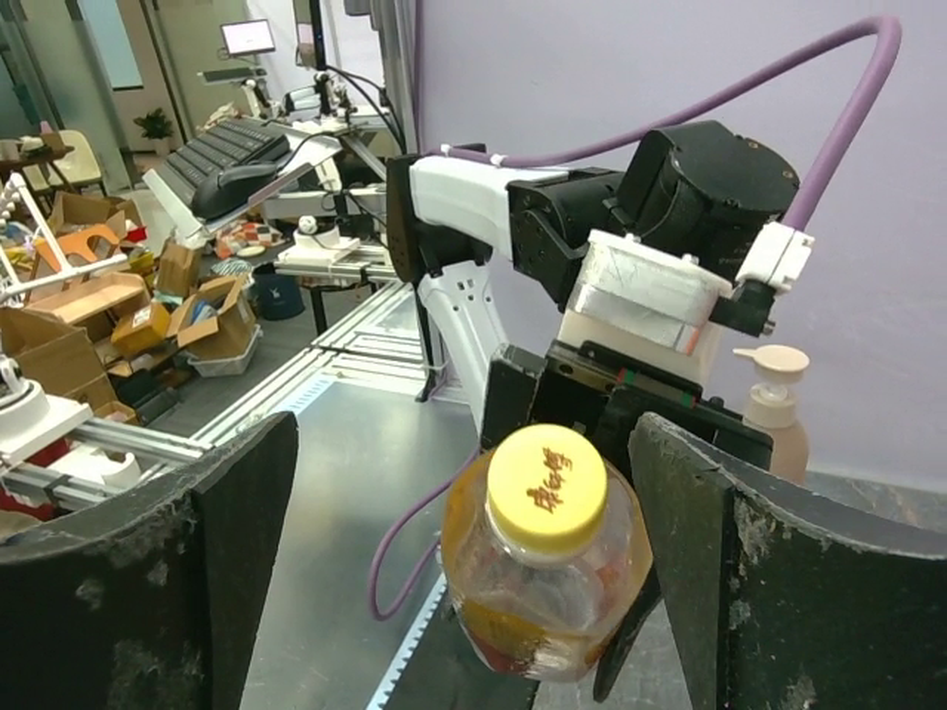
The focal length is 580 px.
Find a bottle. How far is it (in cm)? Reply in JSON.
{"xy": [537, 514], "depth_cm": 13.9}
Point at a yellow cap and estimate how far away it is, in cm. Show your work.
Position in the image: (548, 481)
Edges: (546, 425), (546, 553)
Apparent size = 553 - 425 = 128 px
True size ~ 3.3 cm
Distance from the camera = focal length * true size / apparent size = 580 * 3.3 / 128 = 15.0 cm
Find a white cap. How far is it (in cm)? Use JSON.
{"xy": [780, 366], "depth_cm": 52.5}
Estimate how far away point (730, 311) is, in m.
0.18
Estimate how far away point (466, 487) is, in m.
0.19
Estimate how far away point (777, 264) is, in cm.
17.6
